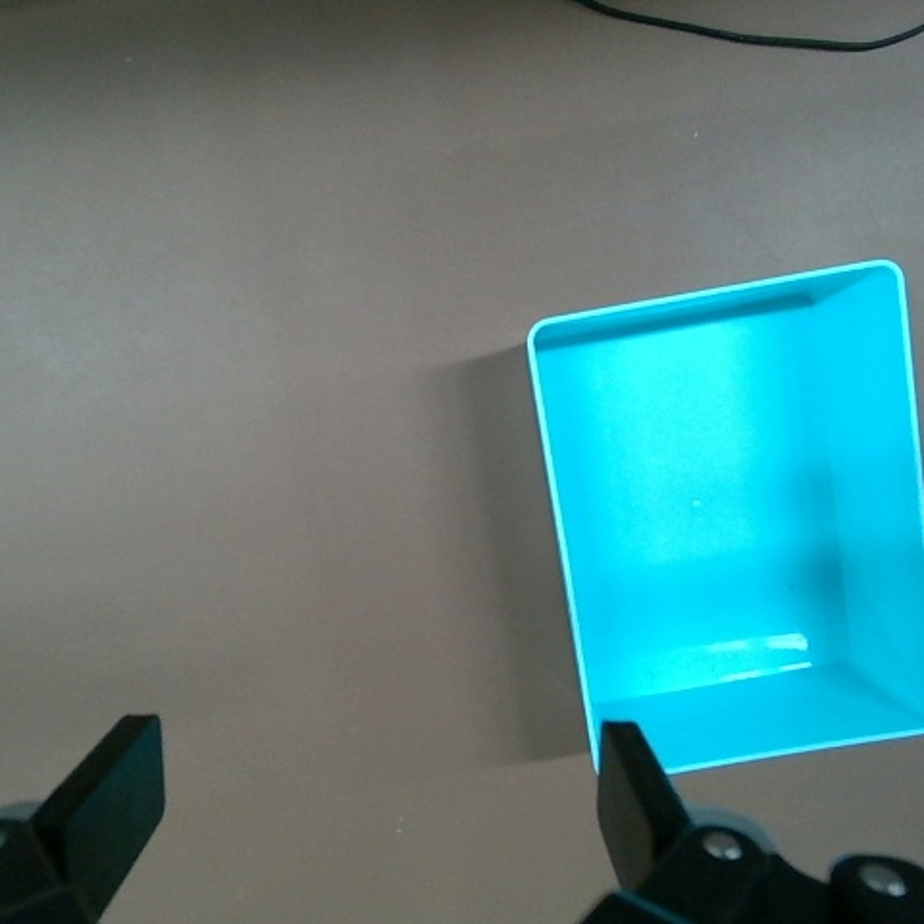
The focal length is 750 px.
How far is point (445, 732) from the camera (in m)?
0.609
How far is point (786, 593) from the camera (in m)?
0.588
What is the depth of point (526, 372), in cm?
57.0
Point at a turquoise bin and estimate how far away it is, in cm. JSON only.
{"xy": [730, 428], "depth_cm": 57.1}
